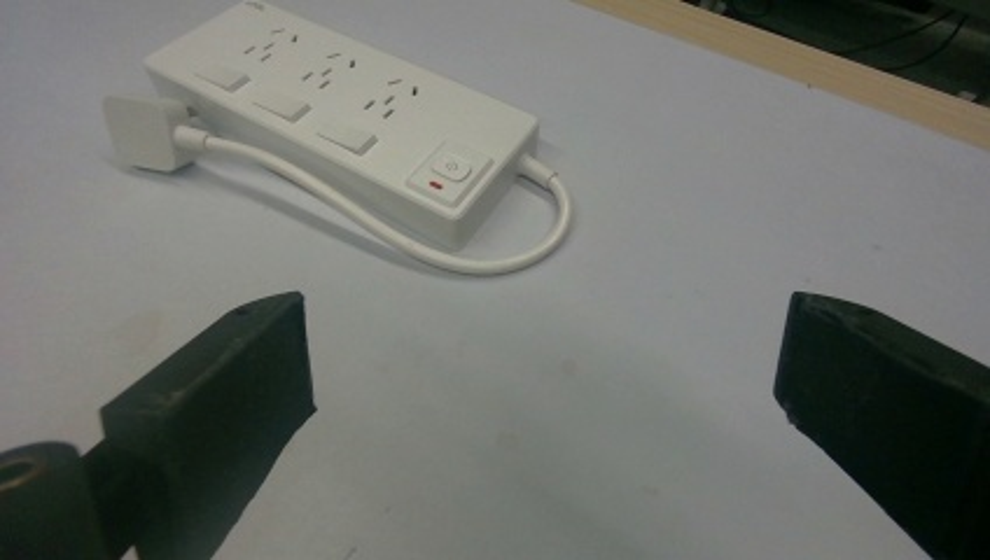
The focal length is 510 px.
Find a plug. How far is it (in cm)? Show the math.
Pixel: (145, 120)
Edges: (149, 99), (149, 169)
Size in the image = 169 − 99 = 70 px
Real size ≈ 3.6 cm
Depth = focal length × real size ÷ size in the image = 510 × 3.6 ÷ 70 = 26.2 cm
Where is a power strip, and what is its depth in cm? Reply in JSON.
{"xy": [414, 143], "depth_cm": 25.8}
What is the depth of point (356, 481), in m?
0.193
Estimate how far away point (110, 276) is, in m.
0.236
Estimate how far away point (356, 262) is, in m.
0.247
